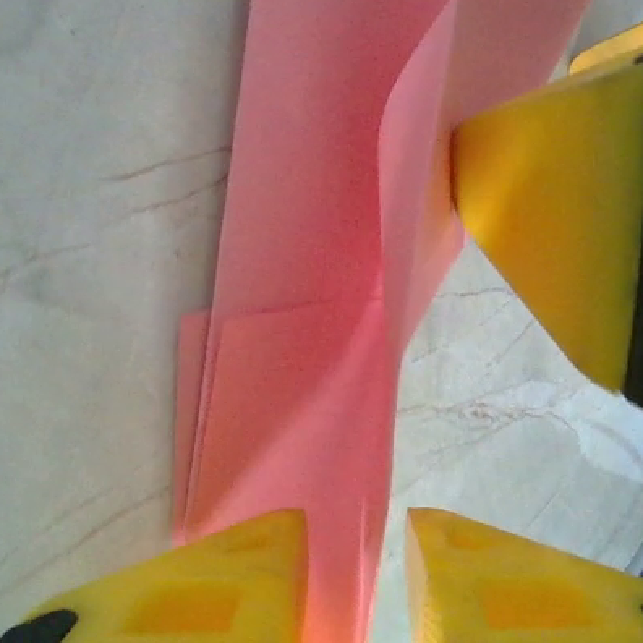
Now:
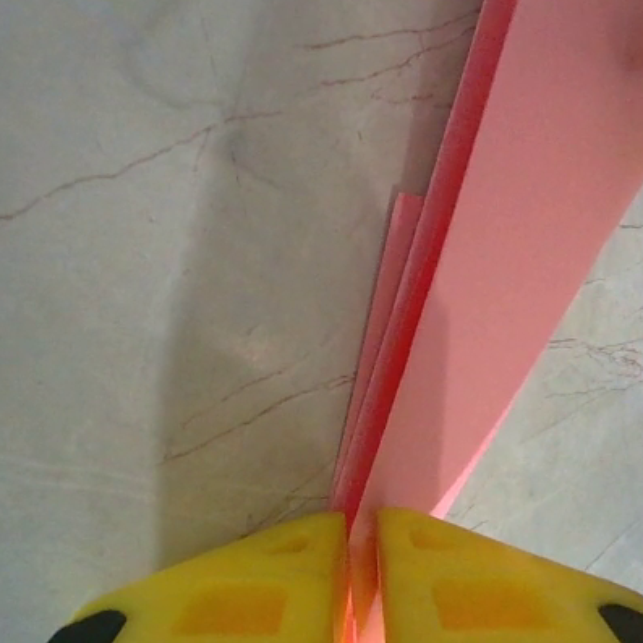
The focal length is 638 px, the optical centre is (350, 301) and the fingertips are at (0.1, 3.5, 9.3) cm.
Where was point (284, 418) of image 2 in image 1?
[119, 534]
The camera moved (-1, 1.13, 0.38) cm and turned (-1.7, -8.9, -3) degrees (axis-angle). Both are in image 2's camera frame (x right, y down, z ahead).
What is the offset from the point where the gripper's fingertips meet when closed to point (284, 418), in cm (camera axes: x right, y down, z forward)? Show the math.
Match in image 1: (119, 534)
Lens distortion: small
Without the rotation = (119, 534) rotated by (1.7, 8.9, 3) degrees = (217, 494)
Parallax in y = 494 − 418 = 76 px
Pixels from centre = 494 − 301 = 193 px
Depth = (focal length × move down − pixels from centre × move ahead) / parallax = (638 × 1.13 − 193 × 0.38) / 76 = (720.94 − 73.34) / 76 = 647.6 / 76 = 8.5 cm
Right of the camera = (x − centre x) × depth / focal length = (284 − 350) × 8.5 / 638 = -0.9 cm
Down from the camera = (y − centre y) × depth / focal length = (418 − 301) × 8.5 / 638 = 1.6 cm
From the fingertips = (right, down, depth) − fingertips = (-0.9, 1.6, 8.5) − (0.1, 3.5, 9.3) = (-1.0, -1.9, -0.8) cm
Is that point where the fingertips would close? no
